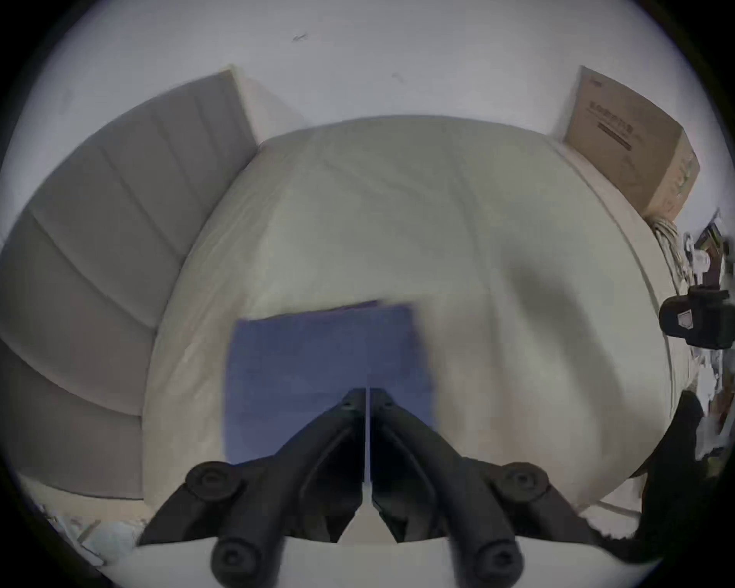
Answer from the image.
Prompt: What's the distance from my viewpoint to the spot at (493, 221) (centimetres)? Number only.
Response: 34.1

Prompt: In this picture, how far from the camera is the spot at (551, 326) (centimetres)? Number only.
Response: 23.2

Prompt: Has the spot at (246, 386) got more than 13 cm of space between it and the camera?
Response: yep

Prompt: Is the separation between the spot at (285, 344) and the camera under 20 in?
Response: yep

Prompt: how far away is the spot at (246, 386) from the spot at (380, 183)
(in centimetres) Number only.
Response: 42.9

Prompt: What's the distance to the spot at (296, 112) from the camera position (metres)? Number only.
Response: 0.663

